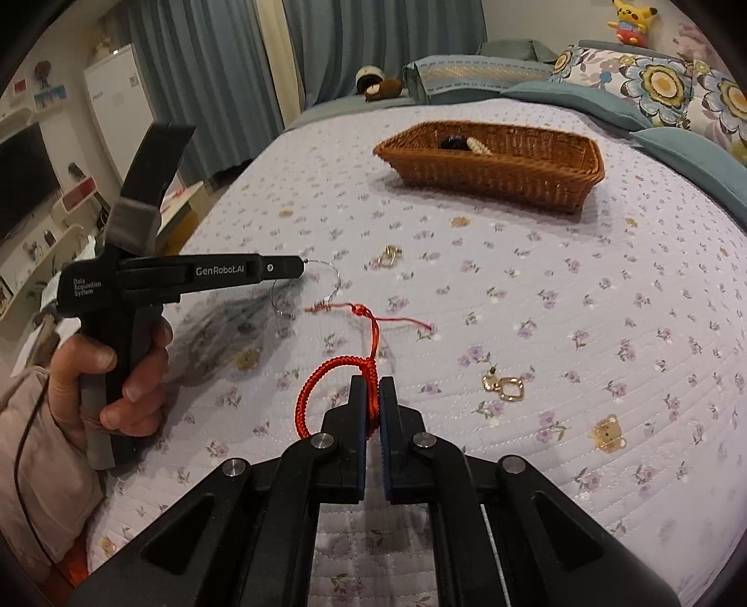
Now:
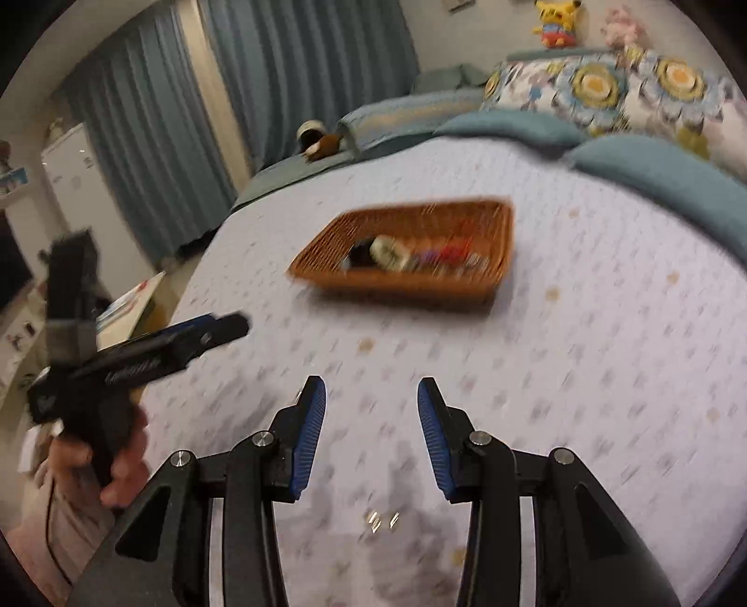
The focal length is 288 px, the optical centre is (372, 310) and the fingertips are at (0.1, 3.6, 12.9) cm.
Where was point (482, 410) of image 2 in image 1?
[593, 287]
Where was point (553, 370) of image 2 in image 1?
[645, 271]
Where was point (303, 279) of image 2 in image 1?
[384, 163]
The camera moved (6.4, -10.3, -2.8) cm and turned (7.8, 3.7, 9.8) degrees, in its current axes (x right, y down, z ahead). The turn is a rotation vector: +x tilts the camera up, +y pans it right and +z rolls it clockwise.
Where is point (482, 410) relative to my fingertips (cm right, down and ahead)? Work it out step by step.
Match in image 1: (593, 287)
Lens distortion: too large to triangulate
Depth by eye ≈ 21.5 cm
Right of the camera ≈ 9.2 cm
Down from the camera ≈ 8.3 cm
Offset = (right, down, depth) − fingertips = (9.2, 8.3, 21.5) − (0.1, 3.6, 12.9) = (9.1, 4.7, 8.6) cm
Between the fingers? no
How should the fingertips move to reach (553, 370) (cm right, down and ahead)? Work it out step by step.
Match in image 1: (645, 271)
Lens distortion: too large to triangulate
Depth by eye ≈ 21.8 cm
Right of the camera ≈ 16.3 cm
Down from the camera ≈ 5.3 cm
Offset = (right, down, depth) − fingertips = (16.3, 5.3, 21.8) − (0.1, 3.6, 12.9) = (16.2, 1.7, 8.9) cm
Between the fingers? no
